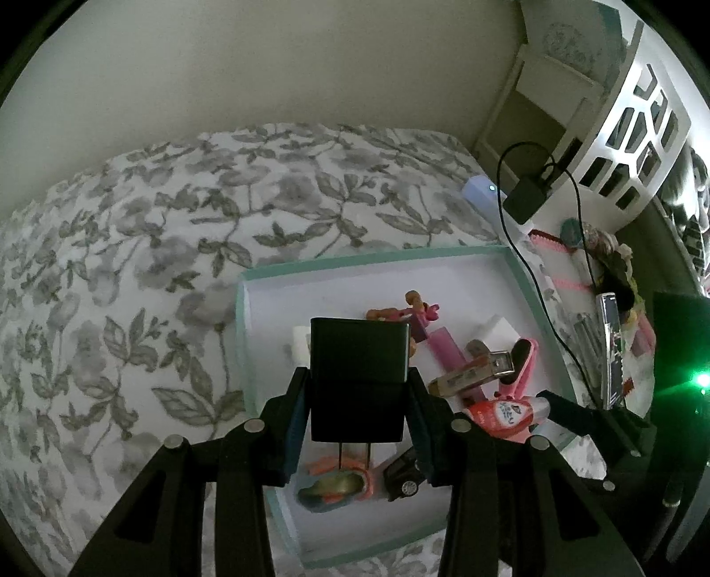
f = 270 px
(1) How distant is the orange-and-teal toy at (335, 484) from the grey floral bedspread at (133, 266) in metres? Digits only.
Solution: 0.276
(2) Depth estimate for the orange-and-teal toy at (335, 484), please. Use metres. Digits only.
Solution: 0.116
(3) Would you say the small black toy car at (402, 480) is behind the grey floral bedspread at (133, 266), depth-wise, from the camera's view? (yes/no)
Solution: no
(4) I'd like the distance from the camera to pixel (407, 271). Use metres. Digits only.
Solution: 0.266
(5) checking depth order, pixel (147, 290) or pixel (444, 99) nearer the camera?
Solution: pixel (147, 290)
(6) Now find how far the small black toy car at (402, 480) is from pixel (380, 75). Use metres. Digits only.
Solution: 0.571
(7) Can you estimate how far pixel (444, 99) is from pixel (407, 271) in metres? Digits only.
Solution: 0.435
